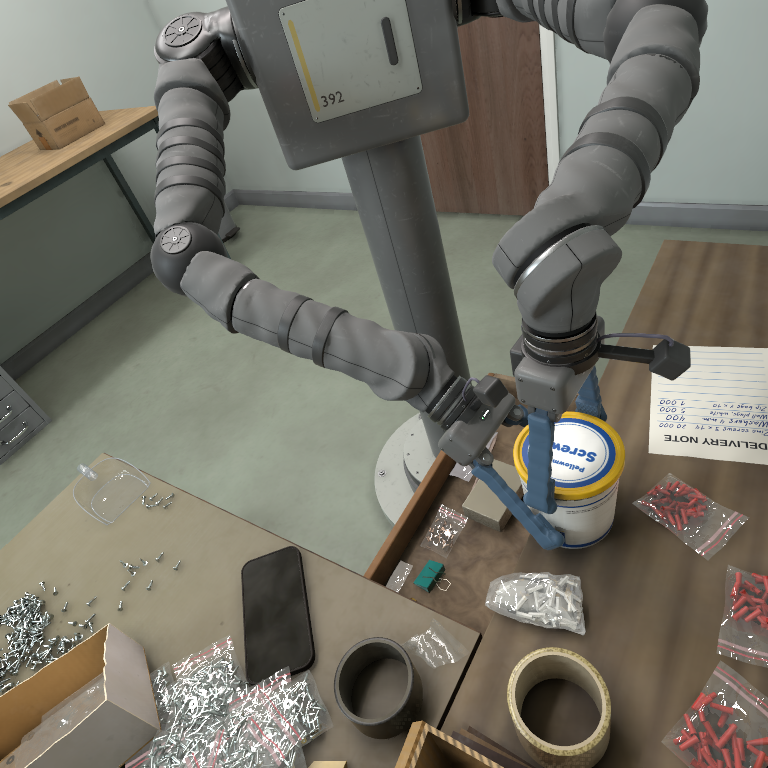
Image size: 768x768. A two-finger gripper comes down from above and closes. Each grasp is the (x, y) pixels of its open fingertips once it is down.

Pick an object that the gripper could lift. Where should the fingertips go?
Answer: [[535, 635], [545, 570]]

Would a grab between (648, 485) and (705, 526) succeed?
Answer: Yes

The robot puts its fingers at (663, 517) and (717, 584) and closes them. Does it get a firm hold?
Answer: No

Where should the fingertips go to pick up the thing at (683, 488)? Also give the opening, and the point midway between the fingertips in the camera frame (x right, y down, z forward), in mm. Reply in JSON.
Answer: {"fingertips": [[654, 480], [696, 535]], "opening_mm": 80, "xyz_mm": [339, 143, 660]}

